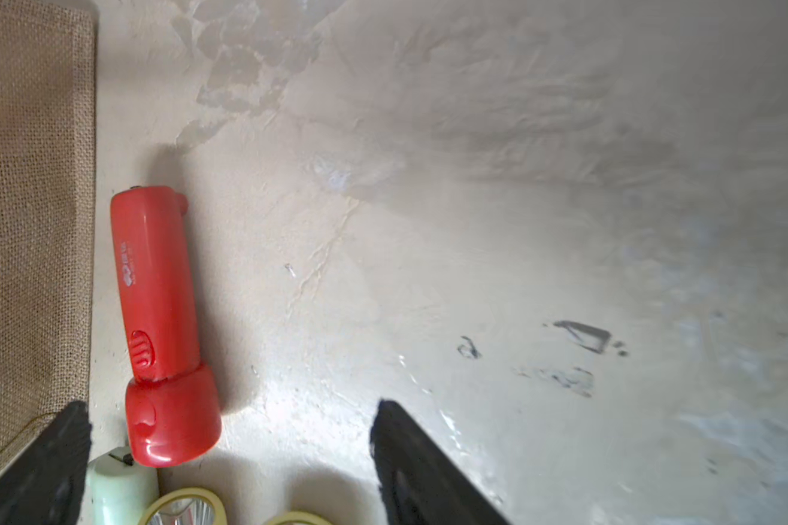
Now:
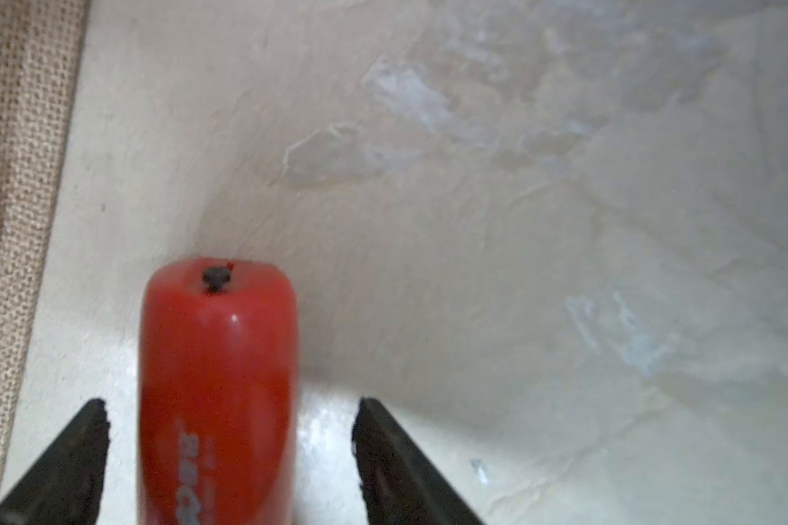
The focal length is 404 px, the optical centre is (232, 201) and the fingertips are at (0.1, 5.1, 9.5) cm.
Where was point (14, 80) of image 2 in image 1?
[71, 144]
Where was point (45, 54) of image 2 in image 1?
[82, 130]
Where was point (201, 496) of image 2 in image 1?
[130, 267]
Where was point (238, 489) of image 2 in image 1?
[142, 263]
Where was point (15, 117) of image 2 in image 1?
[74, 160]
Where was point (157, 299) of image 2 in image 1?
[113, 200]
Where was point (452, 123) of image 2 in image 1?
[231, 103]
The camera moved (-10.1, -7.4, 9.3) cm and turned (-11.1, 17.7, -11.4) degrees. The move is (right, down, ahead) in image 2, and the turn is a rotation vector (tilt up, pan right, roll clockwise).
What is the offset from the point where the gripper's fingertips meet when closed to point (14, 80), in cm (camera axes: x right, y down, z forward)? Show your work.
Same point in image 1: (71, 144)
Lens distortion: small
Corrected for the turn = (71, 144) rotated by (11.1, -17.7, 11.4) degrees = (-88, -15)
Shift in x = -88 - 14 = -102 px
Pixels from centre = -88 - 232 = -320 px
Depth = (focal length * move right - pixels from centre * move ahead) / shift = (404 * (-10.1) - (-320) * 9.3) / (-102) = (-4080.4 - (-2976)) / (-102) = -1104.4 / (-102) = 10.8 cm
Right of the camera ~ -5.9 cm
Down from the camera ~ -3.0 cm
From the fingertips = (right, down, depth) - fingertips = (-5.9, -3.0, 10.8) - (0.1, 5.1, 9.5) = (-6.0, -8.1, 1.3) cm
Between the fingers? no
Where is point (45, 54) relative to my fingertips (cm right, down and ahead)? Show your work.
Same point in image 1: (82, 130)
Lens distortion: small
Corrected for the turn = (82, 130) rotated by (11.1, -17.7, 11.4) degrees = (-70, -29)
Shift in x = -70 - 45 = -115 px
Pixels from centre = -70 - 232 = -302 px
Depth = (focal length * move right - pixels from centre * move ahead) / shift = (404 * (-10.1) - (-302) * 9.3) / (-115) = (-4080.4 - (-2808.6)) / (-115) = -1271.8 / (-115) = 11.1 cm
Right of the camera ~ -5.1 cm
Down from the camera ~ -3.7 cm
From the fingertips = (right, down, depth) - fingertips = (-5.1, -3.7, 11.1) - (0.1, 5.1, 9.5) = (-5.2, -8.8, 1.6) cm
Between the fingers? no
